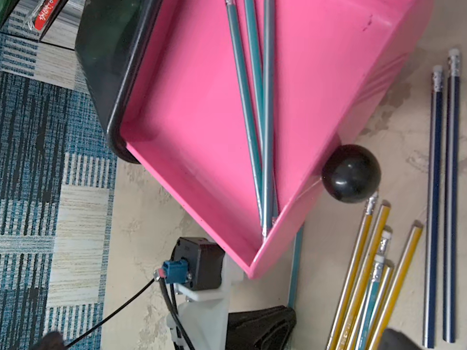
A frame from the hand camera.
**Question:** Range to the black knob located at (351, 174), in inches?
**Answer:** Approx. 6.9 in

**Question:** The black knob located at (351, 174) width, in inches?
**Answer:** Approx. 1.2 in

